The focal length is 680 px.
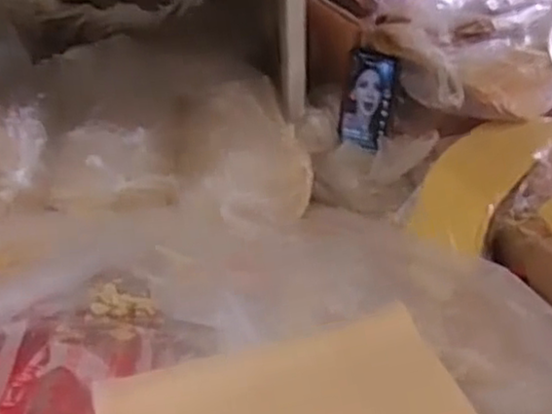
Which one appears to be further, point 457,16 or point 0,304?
point 457,16

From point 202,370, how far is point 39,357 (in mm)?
160

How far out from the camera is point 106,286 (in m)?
0.79

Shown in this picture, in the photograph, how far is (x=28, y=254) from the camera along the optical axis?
91.7 cm

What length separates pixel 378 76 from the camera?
96.3cm

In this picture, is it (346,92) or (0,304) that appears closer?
(0,304)

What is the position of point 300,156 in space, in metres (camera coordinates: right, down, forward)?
(0.031, -0.063, 0.852)

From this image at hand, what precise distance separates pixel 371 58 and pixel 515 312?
1.457 ft

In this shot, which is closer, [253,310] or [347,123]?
[253,310]

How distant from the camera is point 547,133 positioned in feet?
2.84

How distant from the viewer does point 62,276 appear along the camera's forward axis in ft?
2.63

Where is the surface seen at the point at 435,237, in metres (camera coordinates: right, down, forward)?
(0.194, 0.036, 0.811)

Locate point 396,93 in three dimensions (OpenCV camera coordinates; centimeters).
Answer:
(17.7, -16.6, 99.0)

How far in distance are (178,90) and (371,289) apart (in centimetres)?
49.9

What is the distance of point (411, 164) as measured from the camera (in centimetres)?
92.1

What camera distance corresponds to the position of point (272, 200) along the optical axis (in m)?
0.83

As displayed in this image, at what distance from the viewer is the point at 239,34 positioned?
3.973 feet

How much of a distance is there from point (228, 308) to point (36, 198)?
1.075ft

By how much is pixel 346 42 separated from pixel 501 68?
0.22 meters

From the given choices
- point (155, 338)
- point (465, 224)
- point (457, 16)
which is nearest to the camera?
point (155, 338)

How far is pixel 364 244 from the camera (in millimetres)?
821

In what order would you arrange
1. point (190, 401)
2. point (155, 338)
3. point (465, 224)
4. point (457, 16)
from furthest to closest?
point (457, 16) > point (465, 224) > point (155, 338) > point (190, 401)

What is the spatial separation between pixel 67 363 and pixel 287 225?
0.958ft
